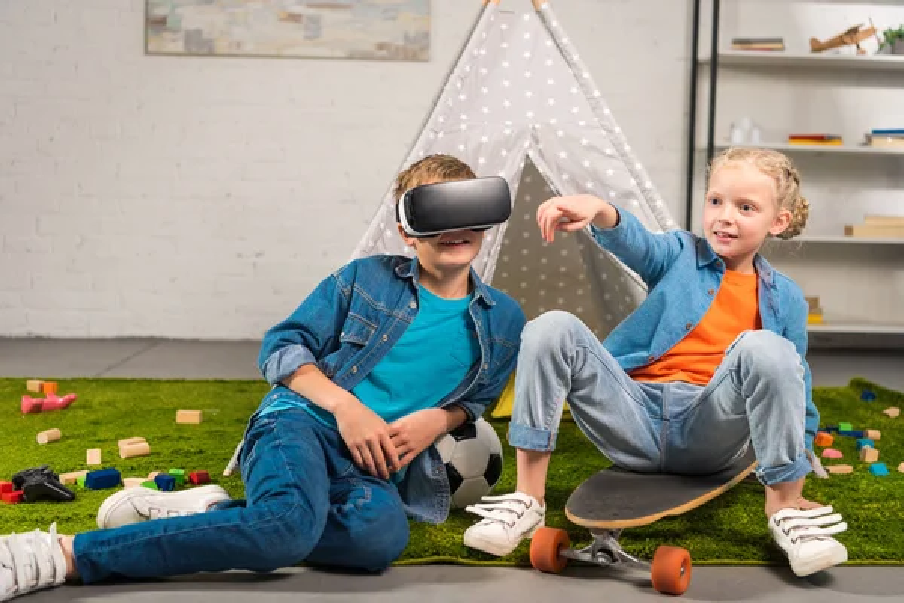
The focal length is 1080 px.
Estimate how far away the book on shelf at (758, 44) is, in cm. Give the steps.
Edges: (731, 44), (784, 44)
Real size ~ 25.8 cm
Apparent size = 784 - 731 = 53 px
Depth = focal length * real size / apparent size = 1080 * 25.8 / 53 = 525.7 cm
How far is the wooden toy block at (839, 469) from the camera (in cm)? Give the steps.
Edges: (826, 469), (853, 469)
Real size ~ 6.6 cm
Apparent size = 853 - 826 = 27 px
Depth = focal length * real size / apparent size = 1080 * 6.6 / 27 = 264.0 cm
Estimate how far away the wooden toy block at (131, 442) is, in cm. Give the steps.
Edges: (117, 444), (145, 439)
Real size ~ 7.4 cm
Apparent size = sqrt((145 - 117)**2 + (444 - 439)**2) = 28 px
Depth = focal length * real size / apparent size = 1080 * 7.4 / 28 = 285.4 cm
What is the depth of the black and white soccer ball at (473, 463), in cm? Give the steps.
Edges: (447, 435), (465, 507)
Real size ~ 14.9 cm
Apparent size = sqrt((465 - 447)**2 + (507 - 435)**2) = 74 px
Depth = focal length * real size / apparent size = 1080 * 14.9 / 74 = 217.5 cm
